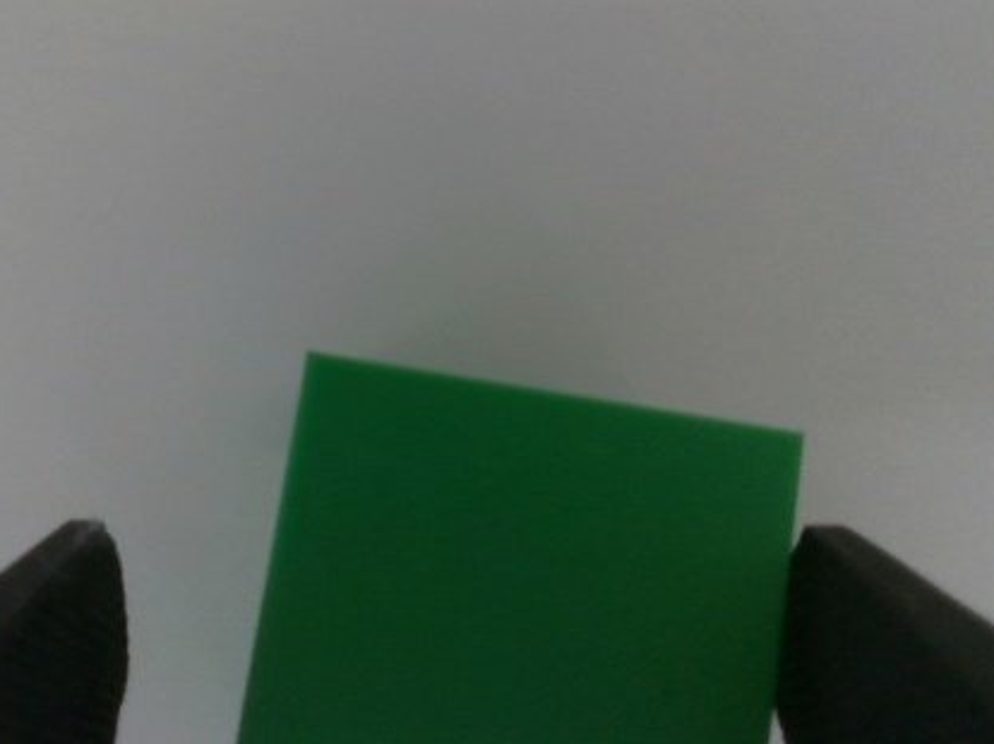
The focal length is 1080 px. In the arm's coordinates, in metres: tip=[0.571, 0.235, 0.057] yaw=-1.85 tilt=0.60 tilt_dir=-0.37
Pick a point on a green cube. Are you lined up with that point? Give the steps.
Green cube: at (517, 553)
Spot straight below the gripper: (448, 609)
Error right in the image ≈ 0.007 m
Error up in the image ≈ 0.006 m
Image right, in the arm's axes = (cos(yaw), sin(yaw)) = (cos(-1.85), sin(-1.85)) = (-0.276, -0.961)
Image up, in the arm's axes = (-sin(yaw), cos(yaw)) = (0.961, -0.276)
Move = error right × image right + error up × image up = 0.007 × (-0.276, -0.961) + 0.006 × (0.961, -0.276) = (0.004, -0.008) m
Goal = tip + move = (0.571, 0.235) + (0.004, -0.008) = (0.575, 0.227) m
Length of the move = √(0.004² + (-0.008)²) = 0.009 m
Lined up (within 0.02 m)? 0.009 < 0.02, so yes
